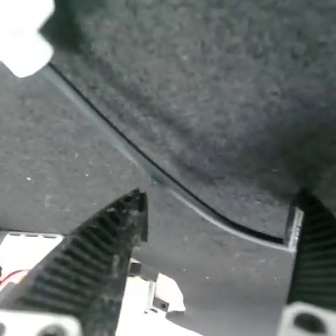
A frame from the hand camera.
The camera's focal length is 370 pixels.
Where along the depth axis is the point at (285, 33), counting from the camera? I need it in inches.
The distance between the lens and the point at (285, 33) is 3.1 in.
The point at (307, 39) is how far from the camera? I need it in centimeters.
Seen from the camera, the point at (307, 39) lies at a depth of 7.7 cm.
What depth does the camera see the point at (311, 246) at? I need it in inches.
The camera is separated from the point at (311, 246) by 3.8 in.
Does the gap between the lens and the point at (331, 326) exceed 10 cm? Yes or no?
No.
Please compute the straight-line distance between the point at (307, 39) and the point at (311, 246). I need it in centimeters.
The point at (311, 246) lies at a distance from the point at (307, 39) of about 5.2 cm.
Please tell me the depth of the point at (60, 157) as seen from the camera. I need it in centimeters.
Looking through the camera, the point at (60, 157) is about 14.5 cm away.
